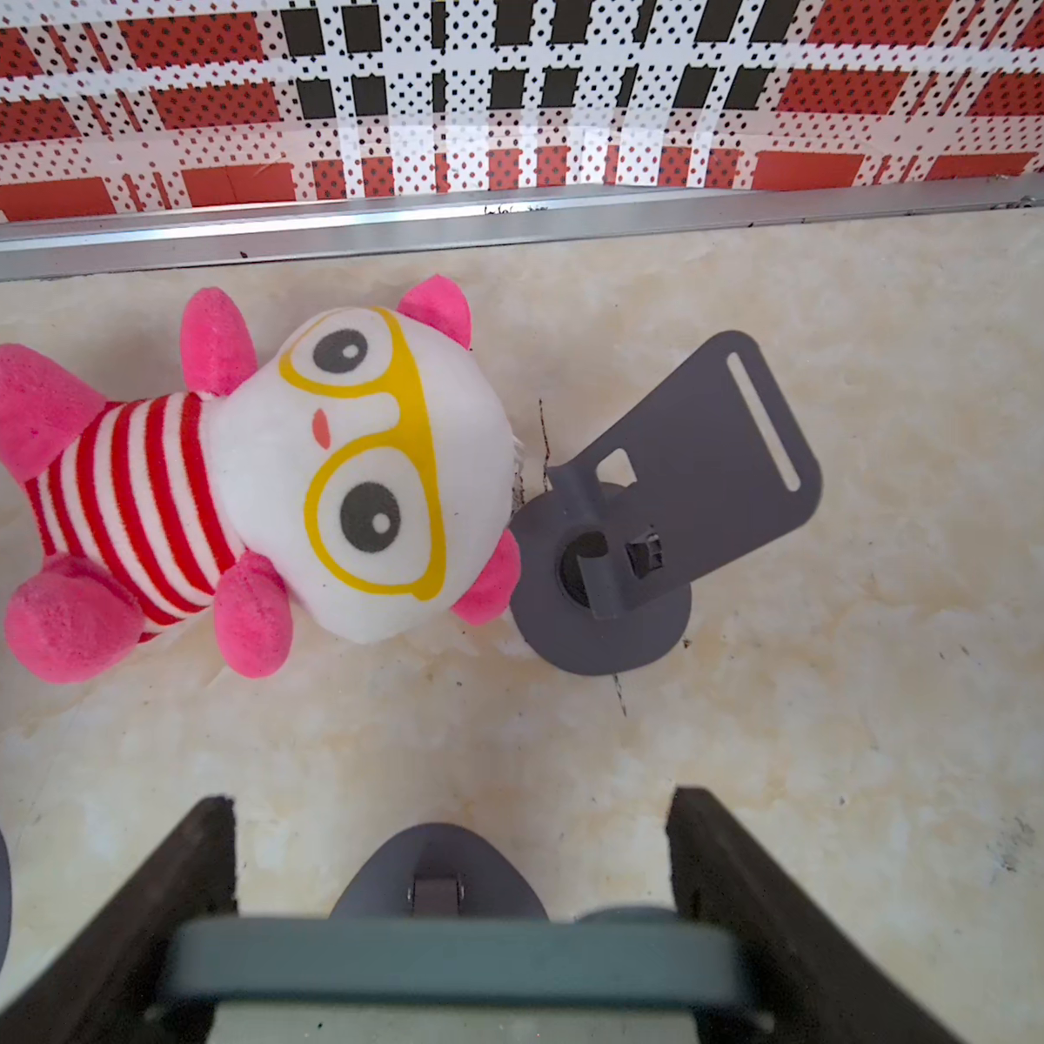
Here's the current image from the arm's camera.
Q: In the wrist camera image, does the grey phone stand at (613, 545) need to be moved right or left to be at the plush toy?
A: left
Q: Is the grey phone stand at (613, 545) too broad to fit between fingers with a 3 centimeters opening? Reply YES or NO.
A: YES
